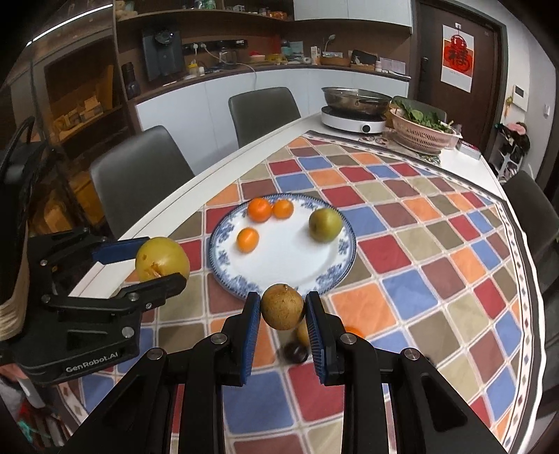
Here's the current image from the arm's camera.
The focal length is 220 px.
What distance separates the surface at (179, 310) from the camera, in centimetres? 25.1 cm.
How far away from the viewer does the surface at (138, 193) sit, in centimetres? 65.7 cm.
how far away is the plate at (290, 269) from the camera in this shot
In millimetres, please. 287 mm.
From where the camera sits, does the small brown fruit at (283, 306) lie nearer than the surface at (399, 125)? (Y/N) Y.
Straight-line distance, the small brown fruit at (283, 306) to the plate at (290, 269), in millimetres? 174 mm.
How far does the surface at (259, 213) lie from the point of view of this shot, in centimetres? 33.7 cm.
